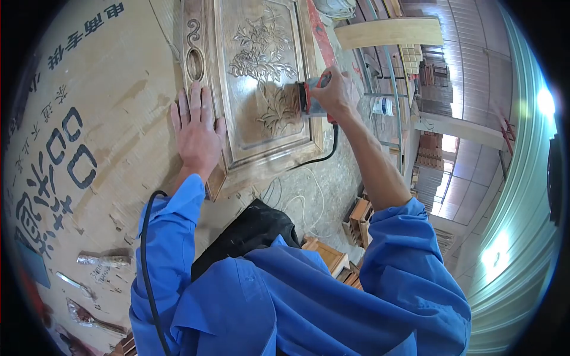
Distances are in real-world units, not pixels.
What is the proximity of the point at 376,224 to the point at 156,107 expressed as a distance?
0.444 m

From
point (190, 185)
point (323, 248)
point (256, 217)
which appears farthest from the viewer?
point (323, 248)

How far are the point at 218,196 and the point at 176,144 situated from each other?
0.475 ft

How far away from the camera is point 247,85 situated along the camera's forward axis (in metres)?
0.363

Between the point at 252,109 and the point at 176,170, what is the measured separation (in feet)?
0.699

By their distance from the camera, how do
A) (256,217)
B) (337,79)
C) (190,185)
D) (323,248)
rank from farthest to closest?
(323,248) > (256,217) > (337,79) > (190,185)

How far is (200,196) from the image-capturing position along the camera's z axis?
11.17 inches

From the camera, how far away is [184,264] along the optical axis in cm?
23.3

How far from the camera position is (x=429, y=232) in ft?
0.636

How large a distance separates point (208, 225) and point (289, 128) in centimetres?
32.5

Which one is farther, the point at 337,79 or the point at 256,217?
the point at 256,217

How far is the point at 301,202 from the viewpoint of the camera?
1.805 meters

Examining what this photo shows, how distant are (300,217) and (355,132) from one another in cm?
166.1

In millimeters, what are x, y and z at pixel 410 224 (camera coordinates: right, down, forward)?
(185, 66, 216)

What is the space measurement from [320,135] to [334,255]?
1.446 m

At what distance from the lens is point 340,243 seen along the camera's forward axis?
293.4 cm

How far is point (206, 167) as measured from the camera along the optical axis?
1.013 ft

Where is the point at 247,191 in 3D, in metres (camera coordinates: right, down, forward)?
(-0.094, 0.027, 0.455)

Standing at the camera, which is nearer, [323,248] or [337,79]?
[337,79]

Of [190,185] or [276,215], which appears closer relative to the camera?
[190,185]

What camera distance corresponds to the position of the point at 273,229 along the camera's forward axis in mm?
537

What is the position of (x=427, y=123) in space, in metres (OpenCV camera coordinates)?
(6.393, -2.538, 6.027)

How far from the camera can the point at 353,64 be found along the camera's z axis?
200.2 cm
